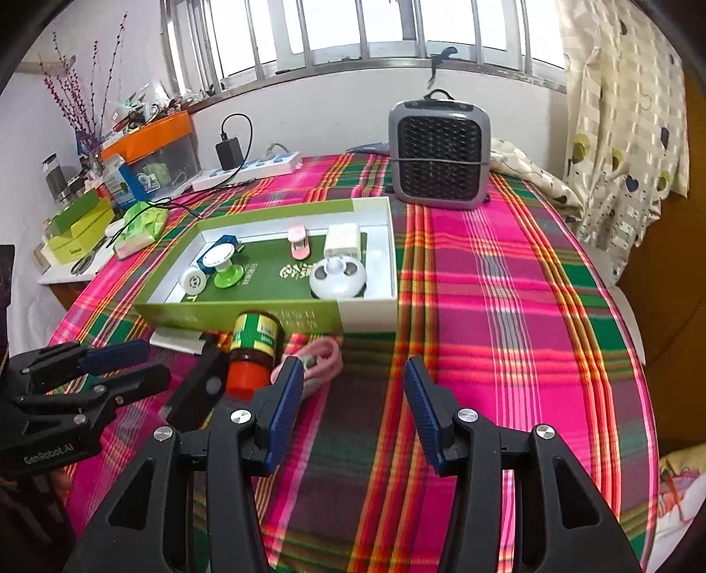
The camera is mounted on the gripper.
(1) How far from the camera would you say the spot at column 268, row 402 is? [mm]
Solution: Approximately 85 mm.
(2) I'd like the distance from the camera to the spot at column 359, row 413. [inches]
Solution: Estimated at 5.9 in.
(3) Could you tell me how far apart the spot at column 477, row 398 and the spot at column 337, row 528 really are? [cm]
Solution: Roughly 11.1 cm in a straight line.
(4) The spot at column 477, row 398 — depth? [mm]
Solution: 145 mm or so.
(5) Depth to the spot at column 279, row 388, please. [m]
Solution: Estimated at 0.093 m.
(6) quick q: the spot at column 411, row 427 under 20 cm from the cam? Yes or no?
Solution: Yes.
